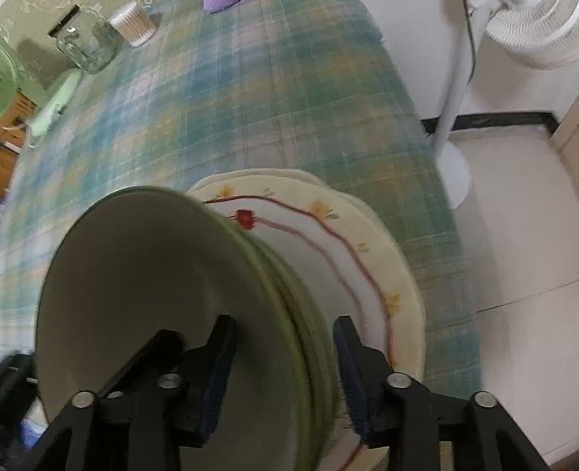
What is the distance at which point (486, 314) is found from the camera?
2.447 feet

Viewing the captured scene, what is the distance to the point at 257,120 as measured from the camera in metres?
0.249

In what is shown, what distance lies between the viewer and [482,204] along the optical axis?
33.06 inches

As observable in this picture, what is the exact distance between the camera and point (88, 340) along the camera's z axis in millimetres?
109

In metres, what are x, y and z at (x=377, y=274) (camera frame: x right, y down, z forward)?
(0.044, 0.019, 0.141)

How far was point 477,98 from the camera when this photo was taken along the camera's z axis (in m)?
0.766

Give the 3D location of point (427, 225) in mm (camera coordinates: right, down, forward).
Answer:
(92, -7, 185)

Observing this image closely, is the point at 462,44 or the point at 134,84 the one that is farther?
the point at 462,44

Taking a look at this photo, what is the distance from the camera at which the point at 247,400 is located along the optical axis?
0.109 m

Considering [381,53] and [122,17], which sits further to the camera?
[122,17]

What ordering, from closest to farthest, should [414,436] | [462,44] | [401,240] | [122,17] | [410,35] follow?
[414,436] < [401,240] < [122,17] < [462,44] < [410,35]

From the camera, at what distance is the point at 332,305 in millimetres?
143

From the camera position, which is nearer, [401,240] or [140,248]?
[140,248]

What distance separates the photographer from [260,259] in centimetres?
7.6

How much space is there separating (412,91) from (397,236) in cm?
76.5

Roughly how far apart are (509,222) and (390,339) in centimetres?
96.1

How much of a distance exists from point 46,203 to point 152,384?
1.400 ft

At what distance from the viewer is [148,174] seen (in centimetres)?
27.0

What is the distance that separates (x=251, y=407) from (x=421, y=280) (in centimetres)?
12.9

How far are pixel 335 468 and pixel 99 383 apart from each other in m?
0.121

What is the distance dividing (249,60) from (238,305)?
27.5 centimetres

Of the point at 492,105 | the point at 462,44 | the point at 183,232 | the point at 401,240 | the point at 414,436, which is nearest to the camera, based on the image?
the point at 414,436

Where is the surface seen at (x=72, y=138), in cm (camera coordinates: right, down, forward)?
(-33.7, -15.6, 35.5)
